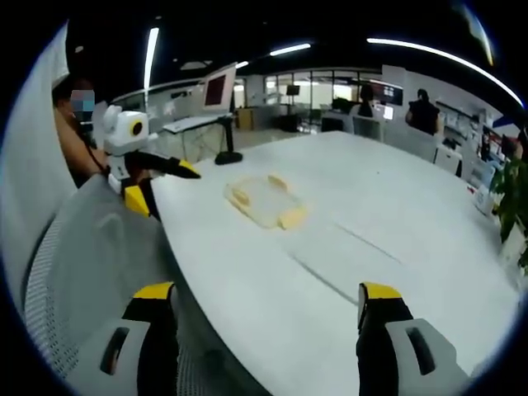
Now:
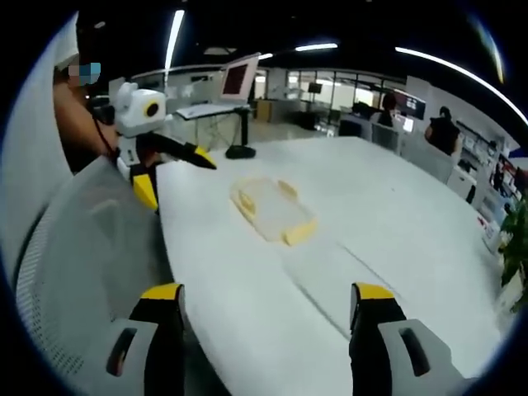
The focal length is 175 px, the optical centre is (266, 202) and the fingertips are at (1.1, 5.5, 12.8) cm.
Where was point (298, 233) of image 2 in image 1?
[293, 219]
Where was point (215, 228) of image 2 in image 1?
[215, 224]
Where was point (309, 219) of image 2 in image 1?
[302, 206]
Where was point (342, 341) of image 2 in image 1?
[348, 305]
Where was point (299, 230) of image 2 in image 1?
[293, 216]
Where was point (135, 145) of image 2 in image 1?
[124, 162]
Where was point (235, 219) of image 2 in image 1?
[231, 214]
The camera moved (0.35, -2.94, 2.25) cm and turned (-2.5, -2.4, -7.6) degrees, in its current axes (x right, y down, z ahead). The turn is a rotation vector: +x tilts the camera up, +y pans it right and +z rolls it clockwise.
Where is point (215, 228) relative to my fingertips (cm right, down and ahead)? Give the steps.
Same point in image 1: (215, 224)
Lens distortion: small
Without the rotation = (215, 224) rotated by (2.5, 2.4, 7.6) degrees = (221, 210)
Shift in y = 210 - 228 = -18 px
Pixels from centre = 210 - 202 = 8 px
Depth = (focal length × move down - pixels from centre × move ahead) / shift = (175 × (-2.94) - 8 × 2.25) / (-18) = (-514.5 - 18) / (-18) = -532.5 / (-18) = 29.6 cm
Right of the camera ≈ -8.9 cm
Down from the camera ≈ 4.6 cm
From the fingertips = (right, down, depth) - fingertips = (-8.9, 4.6, 29.6) - (1.1, 5.5, 12.8) = (-10.0, -0.9, 16.8) cm
Would the fingertips close on that exact spot? no
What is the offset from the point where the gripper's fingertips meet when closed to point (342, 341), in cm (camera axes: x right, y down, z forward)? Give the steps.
Same point in image 1: (348, 305)
Lens distortion: too large to triangulate
Estimated depth ≈ 14.3 cm
Right of the camera ≈ 9.0 cm
Down from the camera ≈ 16.3 cm
From the fingertips = (right, down, depth) - fingertips = (9.0, 16.3, 14.3) - (1.1, 5.5, 12.8) = (7.9, 10.8, 1.5) cm
Would the fingertips close on that exact spot? no
